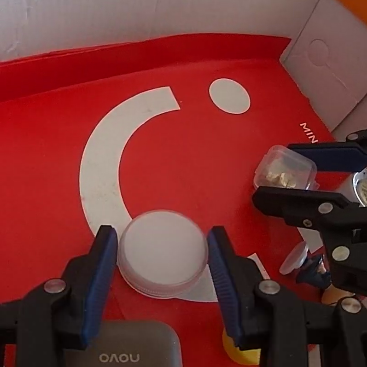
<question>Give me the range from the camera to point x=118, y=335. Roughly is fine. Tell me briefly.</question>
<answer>Point x=118, y=335 appears at a camera distance of 9 cm.</answer>
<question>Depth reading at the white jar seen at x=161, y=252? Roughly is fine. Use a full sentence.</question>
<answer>As far as I can tell, the white jar seen at x=161, y=252 is 12 cm from the camera.</answer>
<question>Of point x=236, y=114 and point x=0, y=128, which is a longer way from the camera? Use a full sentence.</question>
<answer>Ranking point x=236, y=114 and point x=0, y=128 by depth, the farther comes out as point x=236, y=114.</answer>
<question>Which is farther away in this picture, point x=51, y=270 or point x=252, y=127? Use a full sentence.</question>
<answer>Comparing point x=51, y=270 with point x=252, y=127, the object at greater depth is point x=252, y=127.</answer>
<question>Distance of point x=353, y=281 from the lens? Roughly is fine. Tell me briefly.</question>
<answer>The depth at point x=353, y=281 is 9 cm.</answer>
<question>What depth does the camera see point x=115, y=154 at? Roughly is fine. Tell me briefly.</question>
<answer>Point x=115, y=154 is at a depth of 15 cm.</answer>
